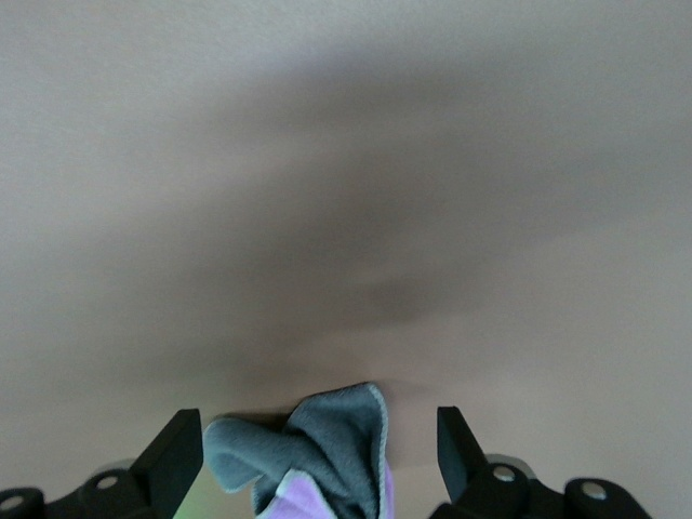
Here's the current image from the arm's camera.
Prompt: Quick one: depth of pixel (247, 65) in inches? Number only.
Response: 7.9

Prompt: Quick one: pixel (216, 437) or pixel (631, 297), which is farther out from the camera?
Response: pixel (216, 437)

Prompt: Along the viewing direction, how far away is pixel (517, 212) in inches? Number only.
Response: 9.2

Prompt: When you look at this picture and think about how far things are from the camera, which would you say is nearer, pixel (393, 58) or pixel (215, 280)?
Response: pixel (393, 58)

